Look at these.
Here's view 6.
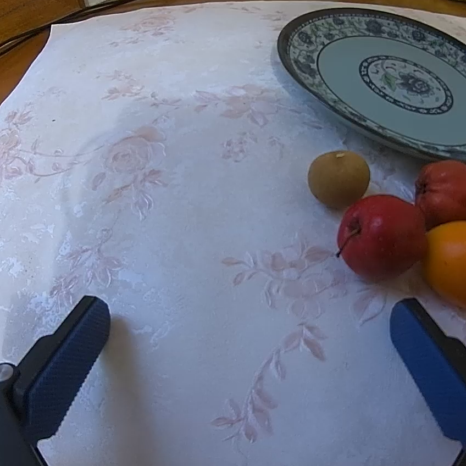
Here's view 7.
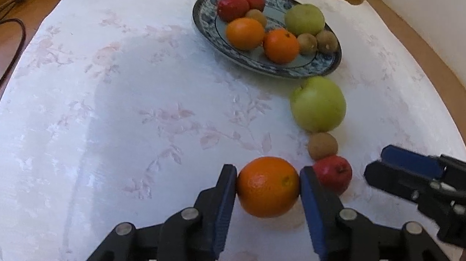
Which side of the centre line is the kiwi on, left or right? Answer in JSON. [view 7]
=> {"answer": "right"}
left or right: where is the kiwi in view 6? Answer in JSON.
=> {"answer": "right"}
